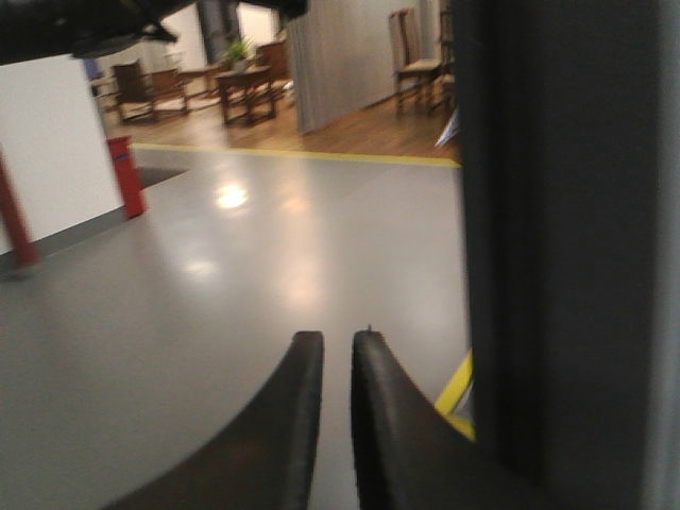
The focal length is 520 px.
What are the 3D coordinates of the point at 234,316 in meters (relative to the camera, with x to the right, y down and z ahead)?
(-0.437, 0.318, 2.155)

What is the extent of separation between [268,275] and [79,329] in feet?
2.669

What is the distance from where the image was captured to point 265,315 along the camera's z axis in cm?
212.7

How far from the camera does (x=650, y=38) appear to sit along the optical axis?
6.43 inches

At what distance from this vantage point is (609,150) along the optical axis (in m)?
0.179

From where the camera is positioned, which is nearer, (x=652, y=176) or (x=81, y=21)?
(x=652, y=176)

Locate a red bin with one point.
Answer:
(125, 171)

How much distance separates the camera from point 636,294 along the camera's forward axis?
0.617ft

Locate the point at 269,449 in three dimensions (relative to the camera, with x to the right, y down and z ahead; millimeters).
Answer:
(-11, 33, 83)

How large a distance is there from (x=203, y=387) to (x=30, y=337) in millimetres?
918

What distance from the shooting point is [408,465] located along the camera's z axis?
86 mm

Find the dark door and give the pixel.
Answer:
(562, 233)

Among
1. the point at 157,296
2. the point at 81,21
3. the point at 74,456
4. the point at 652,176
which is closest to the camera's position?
the point at 652,176

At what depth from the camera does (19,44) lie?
39.1 centimetres

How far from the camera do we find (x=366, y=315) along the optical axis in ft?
6.809

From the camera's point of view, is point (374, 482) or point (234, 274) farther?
point (234, 274)

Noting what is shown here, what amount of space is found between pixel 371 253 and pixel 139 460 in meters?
1.391

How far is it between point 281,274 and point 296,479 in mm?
2396

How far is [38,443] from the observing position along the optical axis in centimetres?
160.8
